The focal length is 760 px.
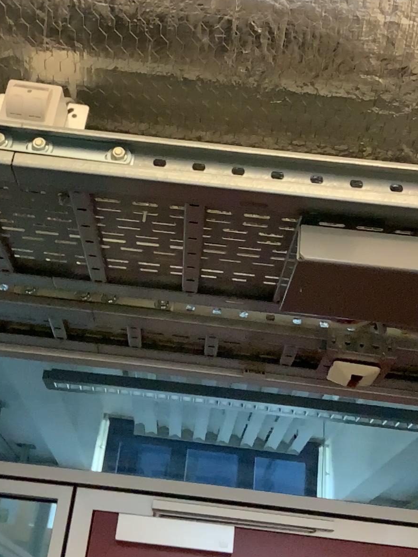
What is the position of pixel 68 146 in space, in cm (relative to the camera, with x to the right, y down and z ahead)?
(-18, -17, 94)

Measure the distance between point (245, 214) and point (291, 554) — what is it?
114 cm

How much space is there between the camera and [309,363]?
1.45 m

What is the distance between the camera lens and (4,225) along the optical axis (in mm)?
1107

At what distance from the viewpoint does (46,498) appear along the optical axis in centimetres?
195

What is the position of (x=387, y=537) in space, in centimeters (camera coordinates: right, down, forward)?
(43, 62, 190)

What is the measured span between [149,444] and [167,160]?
1.62 meters

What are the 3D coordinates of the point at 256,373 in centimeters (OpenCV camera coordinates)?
(9, 19, 152)

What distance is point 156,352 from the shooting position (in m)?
1.53

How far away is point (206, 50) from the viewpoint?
985 millimetres

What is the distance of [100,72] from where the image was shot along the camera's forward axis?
3.41ft

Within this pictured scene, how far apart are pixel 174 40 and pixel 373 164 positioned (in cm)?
31

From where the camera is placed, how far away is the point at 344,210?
94 cm

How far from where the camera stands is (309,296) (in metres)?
1.03

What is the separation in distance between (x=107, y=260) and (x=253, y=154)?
0.33 metres

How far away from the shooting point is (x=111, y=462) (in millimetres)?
2417

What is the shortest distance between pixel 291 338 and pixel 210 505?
27.9 inches
